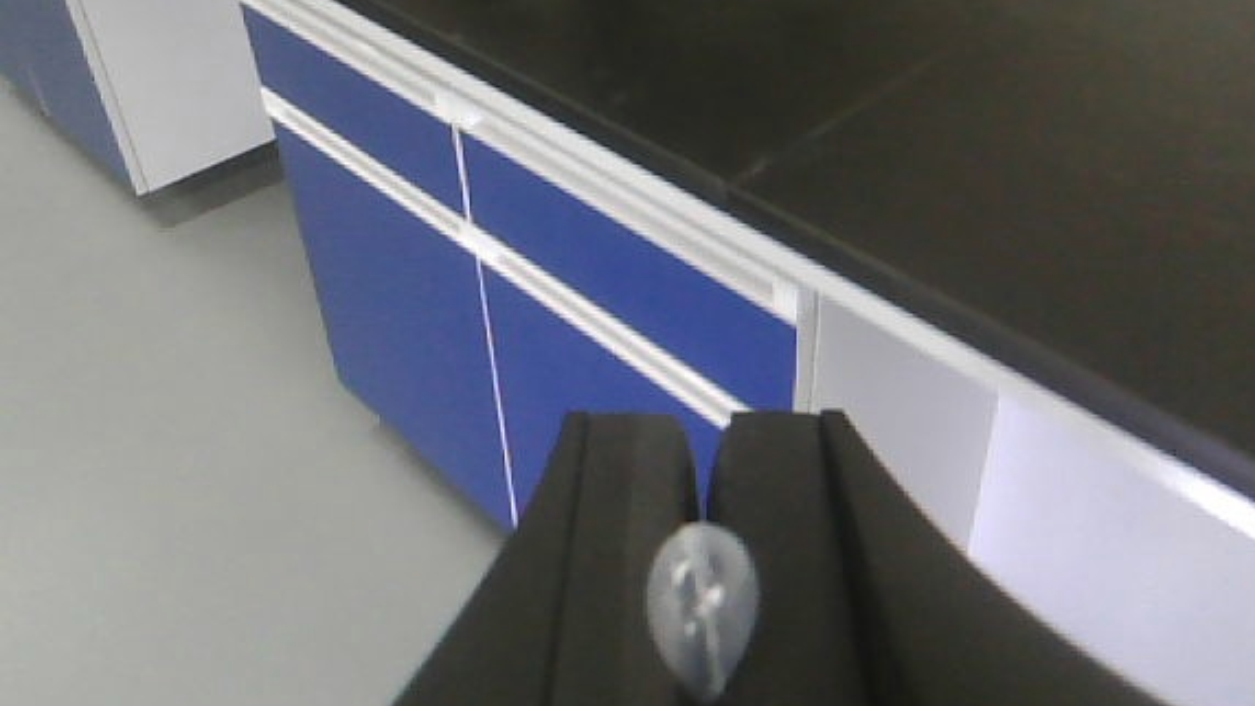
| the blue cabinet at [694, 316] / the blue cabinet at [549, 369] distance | 10.3 inches |
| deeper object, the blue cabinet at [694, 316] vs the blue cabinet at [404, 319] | the blue cabinet at [404, 319] |
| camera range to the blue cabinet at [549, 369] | 40.7 inches |
